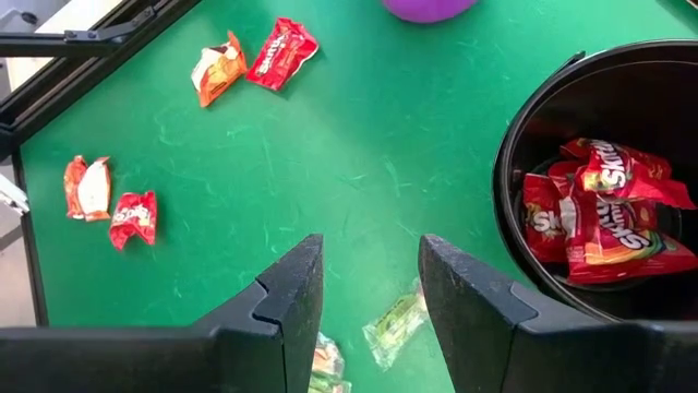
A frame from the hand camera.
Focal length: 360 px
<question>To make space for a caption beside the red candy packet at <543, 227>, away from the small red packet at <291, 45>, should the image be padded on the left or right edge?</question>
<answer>right</answer>
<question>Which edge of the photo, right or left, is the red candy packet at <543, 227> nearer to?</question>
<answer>right</answer>
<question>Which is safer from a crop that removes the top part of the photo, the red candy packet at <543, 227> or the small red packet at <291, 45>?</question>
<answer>the red candy packet</answer>
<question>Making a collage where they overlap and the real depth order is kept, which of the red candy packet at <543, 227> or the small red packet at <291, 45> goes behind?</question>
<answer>the small red packet</answer>
